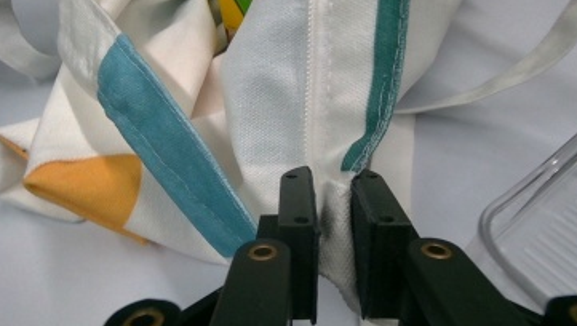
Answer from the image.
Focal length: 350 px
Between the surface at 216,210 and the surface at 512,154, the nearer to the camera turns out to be the surface at 216,210.
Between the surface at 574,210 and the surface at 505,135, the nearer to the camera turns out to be the surface at 574,210.
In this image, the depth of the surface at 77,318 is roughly 0.151 metres.
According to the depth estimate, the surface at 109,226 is 0.150 metres from the camera.
